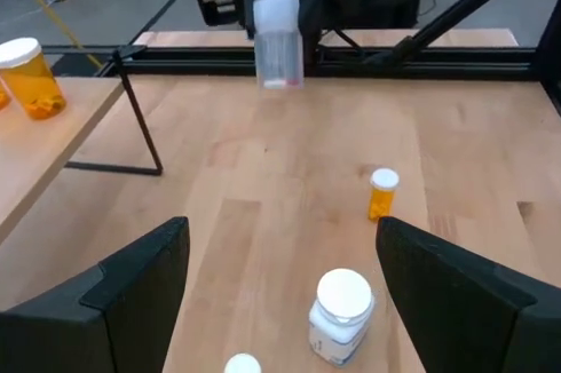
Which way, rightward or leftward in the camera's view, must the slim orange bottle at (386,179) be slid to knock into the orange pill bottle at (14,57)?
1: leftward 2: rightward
1
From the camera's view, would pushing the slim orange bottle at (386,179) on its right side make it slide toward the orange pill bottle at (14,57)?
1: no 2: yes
2
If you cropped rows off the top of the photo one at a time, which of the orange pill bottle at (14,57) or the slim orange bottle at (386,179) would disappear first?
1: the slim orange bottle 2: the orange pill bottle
2
